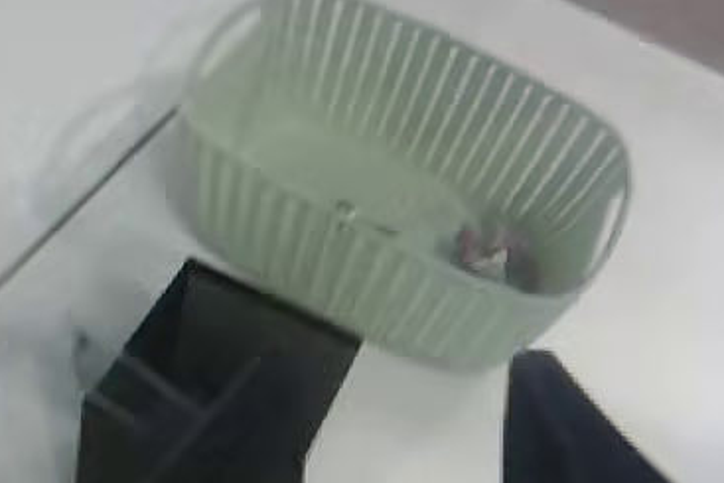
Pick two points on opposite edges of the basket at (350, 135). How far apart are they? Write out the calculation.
Actual size ≈ 20.9 cm
Edge pixels: (191, 79), (591, 279)
Apparent size = √((591 - 191)² + (279 - 79)²) = 447 px
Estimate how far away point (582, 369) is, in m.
0.510
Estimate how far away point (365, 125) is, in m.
0.573
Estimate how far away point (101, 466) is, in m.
0.329
